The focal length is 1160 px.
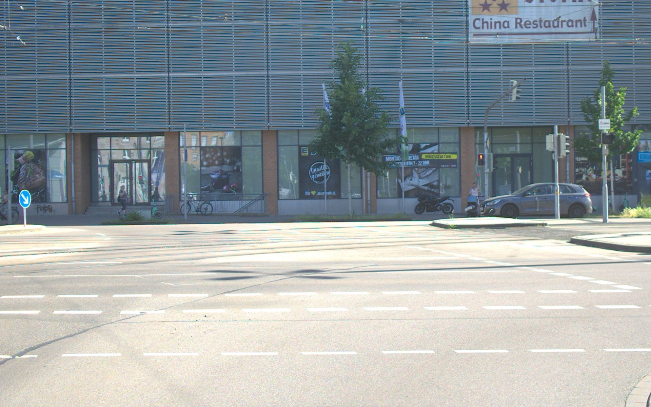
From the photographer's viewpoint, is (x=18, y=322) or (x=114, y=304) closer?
(x=18, y=322)

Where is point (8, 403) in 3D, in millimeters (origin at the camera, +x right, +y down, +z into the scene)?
(-2163, 1390, 7976)

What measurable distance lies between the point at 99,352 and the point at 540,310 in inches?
217

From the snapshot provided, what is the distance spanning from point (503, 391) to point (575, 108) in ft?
180

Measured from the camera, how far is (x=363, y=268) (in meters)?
19.1

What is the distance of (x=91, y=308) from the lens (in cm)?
1352

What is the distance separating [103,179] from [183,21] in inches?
400

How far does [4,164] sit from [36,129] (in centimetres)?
278

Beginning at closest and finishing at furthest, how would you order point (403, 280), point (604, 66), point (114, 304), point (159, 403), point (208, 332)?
point (159, 403) < point (208, 332) < point (114, 304) < point (403, 280) < point (604, 66)

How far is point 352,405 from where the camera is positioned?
8.00 metres

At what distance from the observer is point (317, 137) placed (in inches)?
2488

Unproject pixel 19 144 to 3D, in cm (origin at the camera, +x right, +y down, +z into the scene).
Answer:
(-1419, -253, 5422)

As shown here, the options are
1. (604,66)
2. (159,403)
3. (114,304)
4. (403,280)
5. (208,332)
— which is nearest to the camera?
(159,403)

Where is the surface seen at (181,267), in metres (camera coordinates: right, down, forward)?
(-2.39, 1.13, 19.64)

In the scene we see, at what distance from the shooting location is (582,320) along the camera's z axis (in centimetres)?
1246

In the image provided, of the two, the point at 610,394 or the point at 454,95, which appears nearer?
the point at 610,394

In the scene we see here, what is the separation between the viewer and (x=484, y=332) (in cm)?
1167

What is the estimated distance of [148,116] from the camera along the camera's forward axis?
62916mm

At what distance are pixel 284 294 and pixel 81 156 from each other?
5036cm

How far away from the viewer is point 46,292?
50.5 ft

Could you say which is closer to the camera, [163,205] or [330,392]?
[330,392]

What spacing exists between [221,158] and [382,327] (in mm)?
51813

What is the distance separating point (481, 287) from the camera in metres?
16.0
